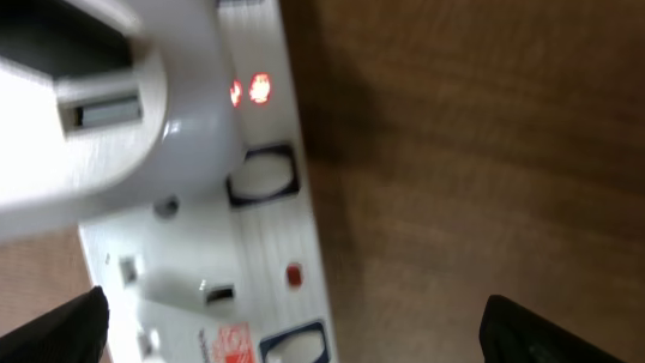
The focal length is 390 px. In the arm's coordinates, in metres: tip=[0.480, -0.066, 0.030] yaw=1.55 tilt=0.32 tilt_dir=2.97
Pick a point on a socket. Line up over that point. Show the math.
Socket: at (263, 268)
Going straight down, the gripper lands at: (291, 288)
Offset right in the picture ≈ -0.008 m
Offset up in the picture ≈ 0.007 m
Picture right, in the arm's axes = (cos(yaw), sin(yaw)) = (cos(1.55), sin(1.55)) = (0.021, 1.000)
Picture up, in the arm's axes = (-sin(yaw), cos(yaw)) = (-1.000, 0.021)
Move = offset right × picture right + offset up × picture up = -0.008 × (0.021, 1.000) + 0.007 × (-1.000, 0.021) = (-0.007, -0.008) m
Target = tip + move = (0.480, -0.066) + (-0.007, -0.008) = (0.473, -0.074) m
Distance to move = √((-0.007)² + (-0.008)²) = 0.011 m
Lined up before the move (within 0.02 m)? 0.011 < 0.02, so yes
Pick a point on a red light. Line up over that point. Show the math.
Red light: at (263, 89)
Going straight down, the gripper lands at: (291, 288)
Offset right in the picture ≈ -0.008 m
Offset up in the picture ≈ 0.056 m
Picture right, in the arm's axes = (cos(yaw), sin(yaw)) = (cos(1.55), sin(1.55)) = (0.021, 1.000)
Picture up, in the arm's axes = (-sin(yaw), cos(yaw)) = (-1.000, 0.021)
Move = offset right × picture right + offset up × picture up = -0.008 × (0.021, 1.000) + 0.056 × (-1.000, 0.021) = (-0.056, -0.007) m
Target = tip + move = (0.480, -0.066) + (-0.056, -0.007) = (0.424, -0.073) m
Distance to move = √((-0.056)² + (-0.007)²) = 0.056 m
Lined up before the move (within 0.02 m)? 0.056 ≥ 0.02, so no
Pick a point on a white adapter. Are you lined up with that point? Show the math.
White adapter: at (47, 89)
Going straight down, the gripper lands at: (291, 288)
Offset right in the picture ≈ -0.044 m
Offset up in the picture ≈ 0.052 m
Picture right, in the arm's axes = (cos(yaw), sin(yaw)) = (cos(1.55), sin(1.55)) = (0.021, 1.000)
Picture up, in the arm's axes = (-sin(yaw), cos(yaw)) = (-1.000, 0.021)
Move = offset right × picture right + offset up × picture up = -0.044 × (0.021, 1.000) + 0.052 × (-1.000, 0.021) = (-0.053, -0.043) m
Target = tip + move = (0.480, -0.066) + (-0.053, -0.043) = (0.427, -0.109) m
Distance to move = √((-0.053)² + (-0.043)²) = 0.068 m
Lined up (within 0.02 m)? 0.068 ≥ 0.02, so no
